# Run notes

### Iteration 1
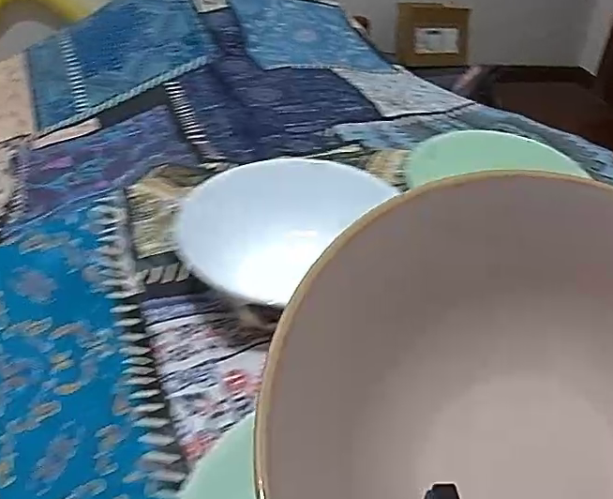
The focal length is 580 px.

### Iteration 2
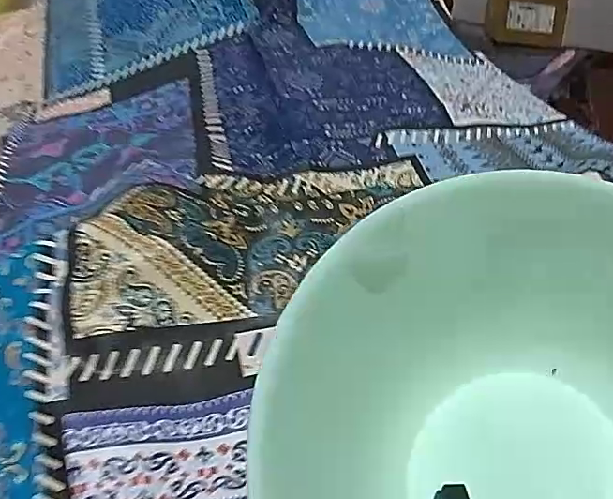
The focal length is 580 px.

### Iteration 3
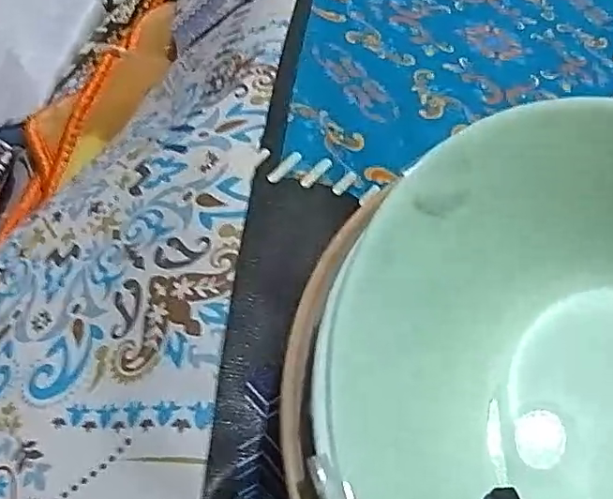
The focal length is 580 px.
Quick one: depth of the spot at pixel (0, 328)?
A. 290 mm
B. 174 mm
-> B
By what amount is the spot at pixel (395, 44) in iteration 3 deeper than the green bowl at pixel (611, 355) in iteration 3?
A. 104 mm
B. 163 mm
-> A
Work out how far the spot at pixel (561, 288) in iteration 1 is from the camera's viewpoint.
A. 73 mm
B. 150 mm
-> B
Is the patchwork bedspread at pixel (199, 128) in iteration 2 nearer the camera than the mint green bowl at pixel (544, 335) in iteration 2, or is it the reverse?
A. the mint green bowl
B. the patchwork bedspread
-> A
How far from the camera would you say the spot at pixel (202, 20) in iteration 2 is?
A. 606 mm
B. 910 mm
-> A
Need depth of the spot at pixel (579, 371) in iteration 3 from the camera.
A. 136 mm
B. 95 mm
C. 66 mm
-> A
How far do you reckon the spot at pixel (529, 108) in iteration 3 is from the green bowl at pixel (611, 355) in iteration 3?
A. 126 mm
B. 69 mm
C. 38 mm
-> B
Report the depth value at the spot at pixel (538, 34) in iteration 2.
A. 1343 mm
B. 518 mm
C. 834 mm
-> A
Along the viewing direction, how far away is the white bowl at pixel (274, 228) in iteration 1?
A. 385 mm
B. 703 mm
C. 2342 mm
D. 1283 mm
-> A
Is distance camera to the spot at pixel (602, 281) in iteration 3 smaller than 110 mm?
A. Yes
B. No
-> B
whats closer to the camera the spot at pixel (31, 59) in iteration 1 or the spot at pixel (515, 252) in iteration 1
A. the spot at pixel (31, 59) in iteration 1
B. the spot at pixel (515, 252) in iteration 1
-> B
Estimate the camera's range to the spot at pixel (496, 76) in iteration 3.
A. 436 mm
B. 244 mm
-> B
